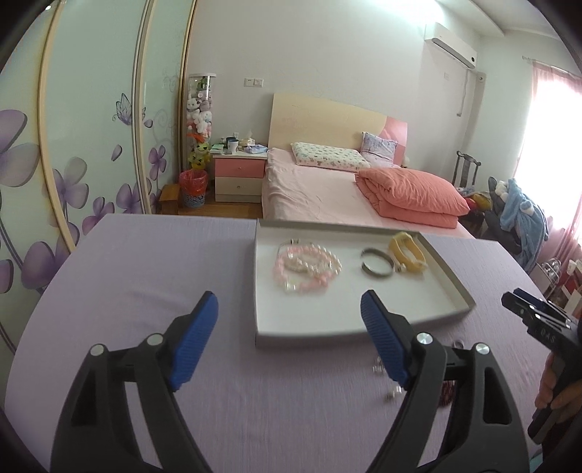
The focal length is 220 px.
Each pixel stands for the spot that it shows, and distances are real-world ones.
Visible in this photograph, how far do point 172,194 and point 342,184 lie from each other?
128.4cm

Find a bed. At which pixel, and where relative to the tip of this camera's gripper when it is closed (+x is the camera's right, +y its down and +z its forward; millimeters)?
(327, 196), offset (225, -280, 1187)

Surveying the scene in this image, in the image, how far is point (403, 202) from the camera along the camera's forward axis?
1.121m

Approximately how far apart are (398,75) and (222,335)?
2.700 meters

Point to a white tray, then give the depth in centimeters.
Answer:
(327, 320), 25.3 centimeters

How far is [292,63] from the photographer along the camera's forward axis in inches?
64.06

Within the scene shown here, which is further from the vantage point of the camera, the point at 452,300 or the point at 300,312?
the point at 452,300

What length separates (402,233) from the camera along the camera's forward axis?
373 mm

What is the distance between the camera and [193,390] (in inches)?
6.25

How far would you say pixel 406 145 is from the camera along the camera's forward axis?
2217 millimetres

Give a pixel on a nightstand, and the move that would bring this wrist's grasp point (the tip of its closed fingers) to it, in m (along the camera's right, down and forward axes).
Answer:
(238,174), offset (-0.445, -0.579, 1.725)

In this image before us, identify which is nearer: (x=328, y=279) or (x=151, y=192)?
(x=328, y=279)

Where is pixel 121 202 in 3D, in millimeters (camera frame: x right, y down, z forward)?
(-1003, -209, 1043)

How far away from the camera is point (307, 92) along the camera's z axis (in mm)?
1812

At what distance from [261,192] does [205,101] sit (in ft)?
3.243

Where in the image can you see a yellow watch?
(407, 252)

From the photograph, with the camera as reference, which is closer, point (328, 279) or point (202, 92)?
point (328, 279)

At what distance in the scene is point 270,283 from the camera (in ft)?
0.948

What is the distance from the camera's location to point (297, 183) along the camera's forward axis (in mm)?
1416

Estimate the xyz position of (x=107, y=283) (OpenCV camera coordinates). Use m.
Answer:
(-0.257, 0.065, 0.233)

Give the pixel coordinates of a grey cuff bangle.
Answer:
(376, 262)

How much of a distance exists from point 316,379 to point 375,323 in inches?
5.66
